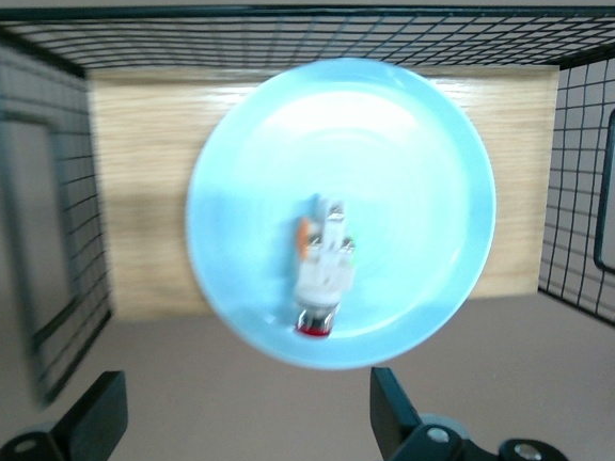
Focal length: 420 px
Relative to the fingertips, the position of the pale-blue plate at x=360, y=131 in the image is higher.
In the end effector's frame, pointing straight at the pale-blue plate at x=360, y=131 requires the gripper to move up.
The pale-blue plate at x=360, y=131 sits 15.1 cm from the gripper's fingertips.
